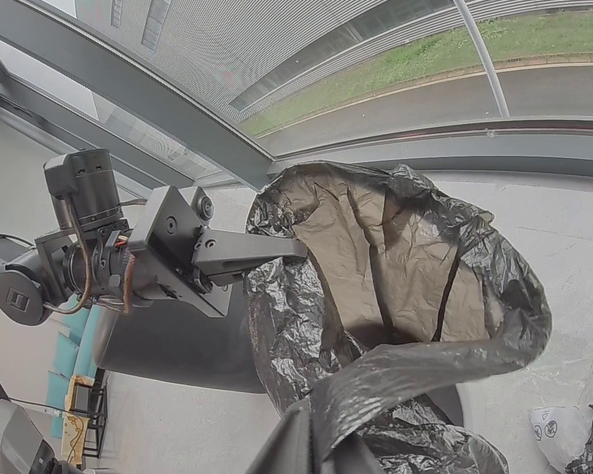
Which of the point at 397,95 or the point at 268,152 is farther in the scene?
the point at 268,152

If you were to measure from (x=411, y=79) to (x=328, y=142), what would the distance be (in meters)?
0.408

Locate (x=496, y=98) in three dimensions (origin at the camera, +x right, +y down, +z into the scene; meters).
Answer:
(0.370, -0.270, 0.403)

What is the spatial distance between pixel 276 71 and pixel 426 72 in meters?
0.368

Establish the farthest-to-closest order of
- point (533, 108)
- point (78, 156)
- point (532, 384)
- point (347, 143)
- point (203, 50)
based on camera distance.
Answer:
point (347, 143), point (203, 50), point (533, 108), point (532, 384), point (78, 156)

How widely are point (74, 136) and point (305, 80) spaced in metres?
2.358

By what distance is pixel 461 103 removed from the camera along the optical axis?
0.463 metres

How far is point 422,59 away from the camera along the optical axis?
0.418m

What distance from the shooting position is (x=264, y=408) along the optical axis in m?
0.644

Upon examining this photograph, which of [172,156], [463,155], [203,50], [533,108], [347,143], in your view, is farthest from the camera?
[172,156]

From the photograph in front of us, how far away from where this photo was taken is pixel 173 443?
97.1 cm

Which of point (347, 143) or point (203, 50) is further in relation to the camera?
point (347, 143)

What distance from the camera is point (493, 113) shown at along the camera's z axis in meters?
0.436

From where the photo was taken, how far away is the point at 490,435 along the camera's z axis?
28.4cm

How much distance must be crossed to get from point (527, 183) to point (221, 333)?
2.107 ft

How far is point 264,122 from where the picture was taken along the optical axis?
911 millimetres

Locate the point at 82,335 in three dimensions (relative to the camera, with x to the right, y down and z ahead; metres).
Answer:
(-3.258, 1.399, 3.267)

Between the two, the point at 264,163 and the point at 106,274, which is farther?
the point at 264,163

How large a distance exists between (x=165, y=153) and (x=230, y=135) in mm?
1333

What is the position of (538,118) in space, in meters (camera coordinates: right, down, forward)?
(0.451, -0.238, 0.375)

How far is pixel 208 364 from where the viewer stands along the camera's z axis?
45.5 cm

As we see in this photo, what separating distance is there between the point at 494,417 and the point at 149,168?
2689 millimetres

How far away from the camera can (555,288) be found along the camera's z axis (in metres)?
0.311
